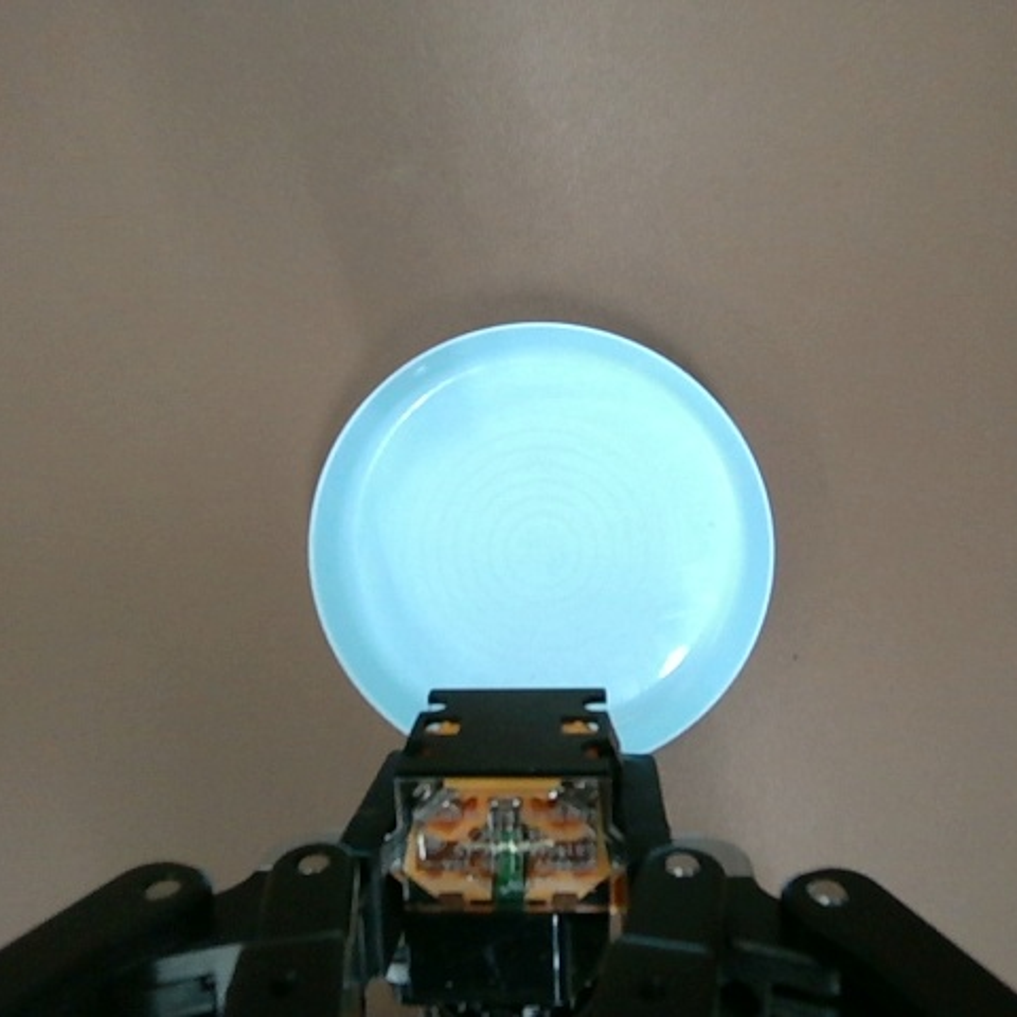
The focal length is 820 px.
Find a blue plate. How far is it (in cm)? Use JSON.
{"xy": [543, 518], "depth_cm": 34.3}
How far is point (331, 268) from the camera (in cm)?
32.9
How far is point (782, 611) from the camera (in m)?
0.35
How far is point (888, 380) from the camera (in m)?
0.34
